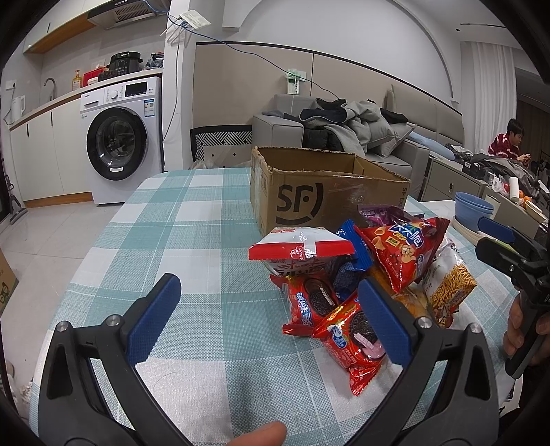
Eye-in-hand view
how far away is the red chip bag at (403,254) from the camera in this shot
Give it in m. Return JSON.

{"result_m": 0.154}

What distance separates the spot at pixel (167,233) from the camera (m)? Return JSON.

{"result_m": 0.284}

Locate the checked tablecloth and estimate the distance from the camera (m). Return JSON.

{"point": [192, 240], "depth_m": 0.277}

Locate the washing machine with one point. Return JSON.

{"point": [119, 140]}

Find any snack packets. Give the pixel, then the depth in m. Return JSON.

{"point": [358, 274], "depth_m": 0.176}

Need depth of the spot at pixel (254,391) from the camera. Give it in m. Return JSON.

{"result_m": 0.123}

